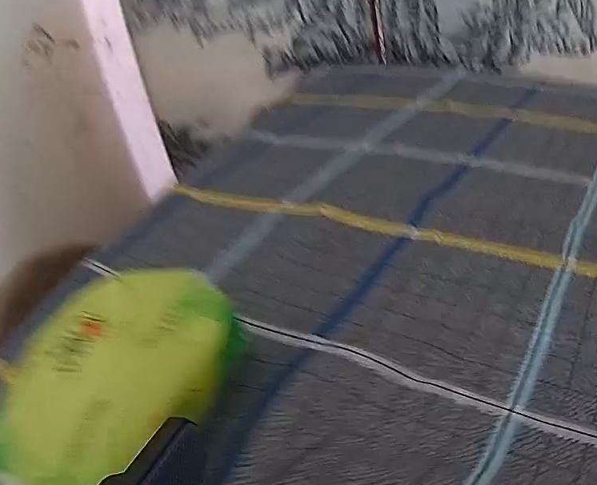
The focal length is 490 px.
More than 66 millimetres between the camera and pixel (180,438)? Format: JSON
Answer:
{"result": true}
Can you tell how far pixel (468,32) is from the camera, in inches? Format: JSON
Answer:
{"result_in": 24.5}
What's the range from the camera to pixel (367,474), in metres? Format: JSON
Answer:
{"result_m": 0.178}
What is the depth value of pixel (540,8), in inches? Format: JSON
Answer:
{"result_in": 21.8}
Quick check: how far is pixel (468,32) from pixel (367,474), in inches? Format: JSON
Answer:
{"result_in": 24.7}
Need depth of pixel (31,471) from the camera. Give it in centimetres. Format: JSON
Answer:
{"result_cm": 14.8}
